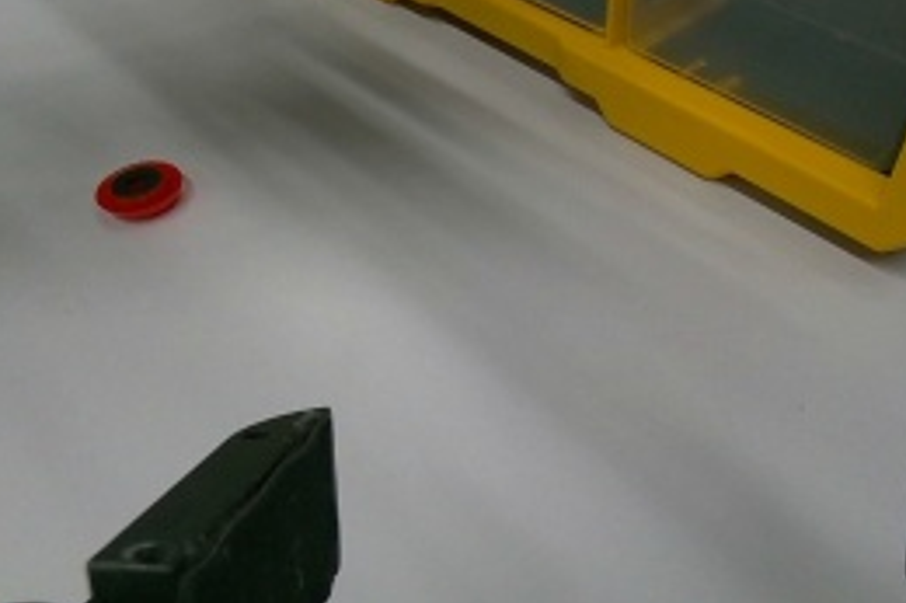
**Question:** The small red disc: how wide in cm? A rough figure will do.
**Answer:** 3 centimetres

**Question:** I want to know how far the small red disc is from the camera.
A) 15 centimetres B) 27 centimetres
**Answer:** B) 27 centimetres

